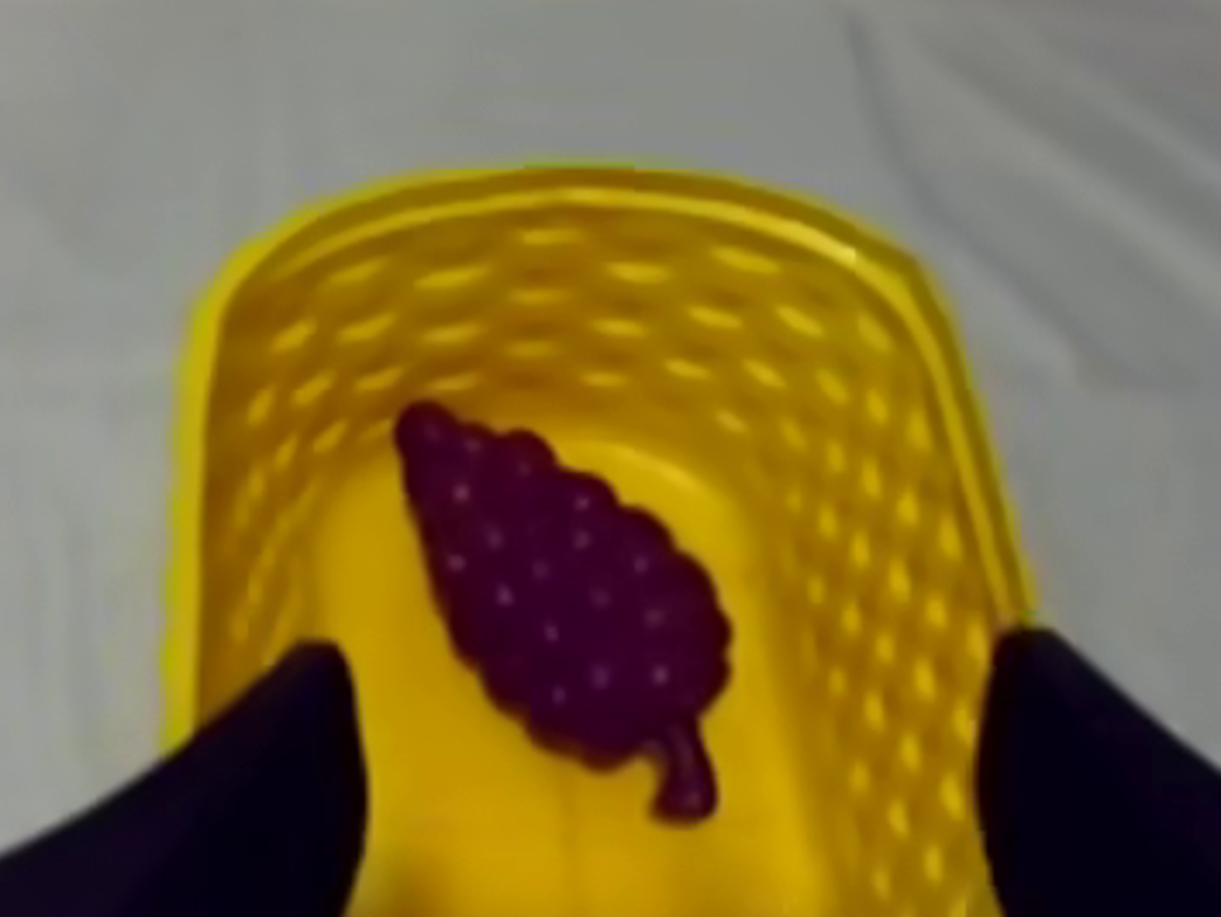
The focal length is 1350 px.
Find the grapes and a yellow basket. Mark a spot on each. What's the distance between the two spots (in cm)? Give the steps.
Grapes: at (563, 601), depth ≈ 32.9 cm
Yellow basket: at (567, 194), depth ≈ 32.8 cm
Difference across the image ≈ 10.1 cm
Depth difference = 32.9 − 32.8 = 0.1 cm
Total distance = √(difference across the image² + depth difference²) = √(10.1² + 0.1²) = 10.1 cm
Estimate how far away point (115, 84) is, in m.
0.441
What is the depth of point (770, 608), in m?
0.382
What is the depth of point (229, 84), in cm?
45.1
